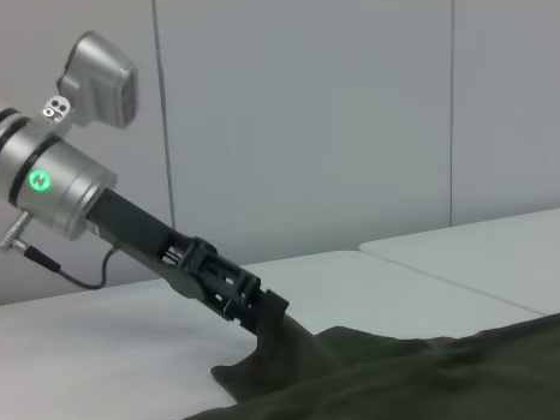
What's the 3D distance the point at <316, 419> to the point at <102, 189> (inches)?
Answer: Best guess: 9.4 inches.
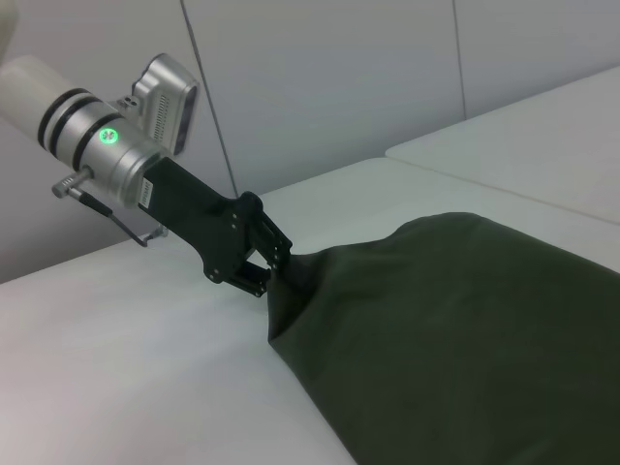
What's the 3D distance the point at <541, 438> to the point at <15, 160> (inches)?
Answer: Best guess: 26.2 inches.
